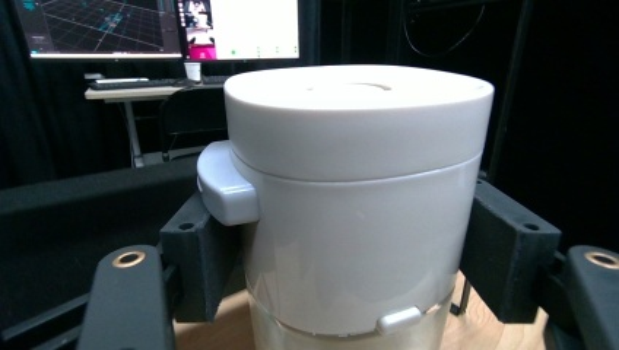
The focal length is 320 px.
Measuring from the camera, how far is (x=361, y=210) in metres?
0.062

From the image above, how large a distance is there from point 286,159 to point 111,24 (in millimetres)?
1847

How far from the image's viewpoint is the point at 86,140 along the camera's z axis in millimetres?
1637

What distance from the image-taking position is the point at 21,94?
1.460 metres

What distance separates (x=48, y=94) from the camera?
59.75 inches

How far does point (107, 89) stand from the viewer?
1316mm

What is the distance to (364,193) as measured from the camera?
2.40 inches

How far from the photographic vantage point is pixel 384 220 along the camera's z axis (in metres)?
0.064

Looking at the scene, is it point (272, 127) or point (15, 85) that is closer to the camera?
point (272, 127)

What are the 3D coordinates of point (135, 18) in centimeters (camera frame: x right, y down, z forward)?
(-85.2, -76.8, 153.3)

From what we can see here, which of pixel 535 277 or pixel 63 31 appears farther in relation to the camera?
pixel 63 31

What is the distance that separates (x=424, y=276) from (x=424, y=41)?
4.702 ft

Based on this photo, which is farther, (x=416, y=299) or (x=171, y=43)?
(x=171, y=43)

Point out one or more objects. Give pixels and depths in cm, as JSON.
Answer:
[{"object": "container", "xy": [358, 197], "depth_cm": 6.1}]

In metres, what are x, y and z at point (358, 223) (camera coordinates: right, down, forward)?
(0.010, 0.010, 0.063)

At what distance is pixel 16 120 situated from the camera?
146.6 centimetres

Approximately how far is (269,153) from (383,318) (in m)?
0.045
